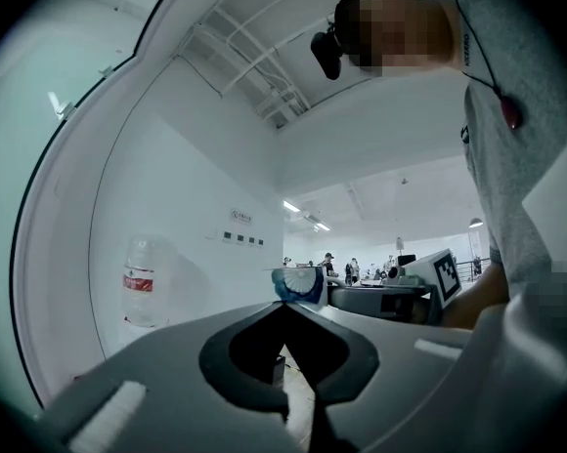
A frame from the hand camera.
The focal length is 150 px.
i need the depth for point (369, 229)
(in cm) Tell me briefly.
Seen from the camera, point (369, 229) lies at a depth of 491.1 cm.
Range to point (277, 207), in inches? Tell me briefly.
The estimated depth of point (277, 207) from the camera is 71.5 in.
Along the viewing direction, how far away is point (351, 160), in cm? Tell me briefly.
The camera is separated from point (351, 160) by 139.6 cm.
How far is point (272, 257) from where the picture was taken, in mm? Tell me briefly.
Point (272, 257) has a depth from the camera of 1604 mm.
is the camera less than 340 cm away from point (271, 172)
Yes
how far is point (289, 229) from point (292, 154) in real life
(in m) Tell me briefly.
The estimated distance from point (289, 229) to point (292, 154) is 3.251 m.
